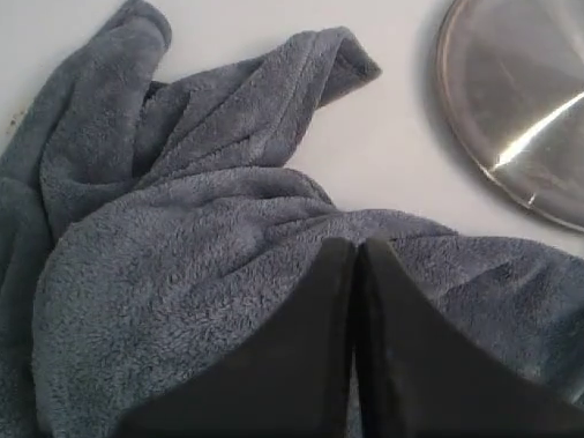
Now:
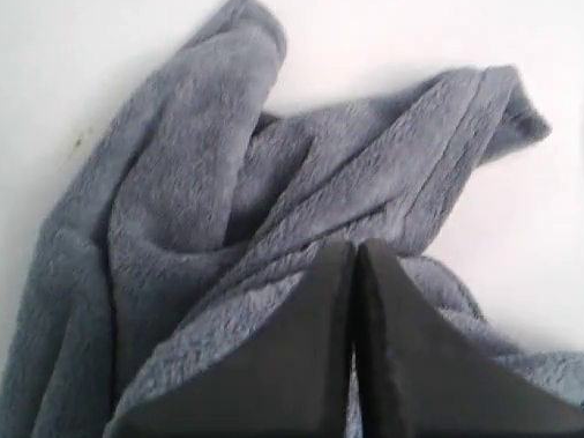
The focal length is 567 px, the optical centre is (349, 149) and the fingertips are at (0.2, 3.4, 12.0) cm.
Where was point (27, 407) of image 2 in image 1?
out of view
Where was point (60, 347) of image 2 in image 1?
[11, 254]
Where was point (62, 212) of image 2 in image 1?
[3, 166]
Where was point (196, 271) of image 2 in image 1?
[109, 193]
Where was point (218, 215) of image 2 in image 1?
[123, 156]
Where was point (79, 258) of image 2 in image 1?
[19, 197]
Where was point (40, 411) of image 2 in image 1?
[0, 297]
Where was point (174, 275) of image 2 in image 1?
[92, 197]
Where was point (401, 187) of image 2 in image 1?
[263, 121]
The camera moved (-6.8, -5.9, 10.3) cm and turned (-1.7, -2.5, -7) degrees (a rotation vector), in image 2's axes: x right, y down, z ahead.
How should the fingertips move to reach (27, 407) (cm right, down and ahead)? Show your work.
Match in image 1: out of view, so can't triangulate
Depth ≈ 25.3 cm
Right of the camera ≈ -14.2 cm
Down from the camera ≈ 11.4 cm
Offset = (right, down, depth) - fingertips = (-14.2, 11.4, 25.3) - (0.2, 3.4, 12.0) = (-14.4, 8.0, 13.3) cm
Between the fingers? no
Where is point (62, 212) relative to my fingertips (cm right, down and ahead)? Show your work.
Match in image 1: (3, 166)
Lens distortion: small
With the camera's turn undone = (3, 166) rotated by (1.7, 2.5, 7) degrees = (37, 109)
Disparity in y = 109 - 212 = -103 px
Pixels from centre = 109 - 149 = -40 px
Depth = (focal length × move down - pixels from centre × move ahead) / disparity = (567 × (-5.9) - (-40) × 10.3) / (-103) = (-3345.3 - (-412)) / (-103) = -2933.3 / (-103) = 28.5 cm
Right of the camera ≈ -14.2 cm
Down from the camera ≈ 3.1 cm
Offset = (right, down, depth) - fingertips = (-14.2, 3.1, 28.5) - (0.2, 3.4, 12.0) = (-14.4, -0.3, 16.5) cm
Between the fingers? no
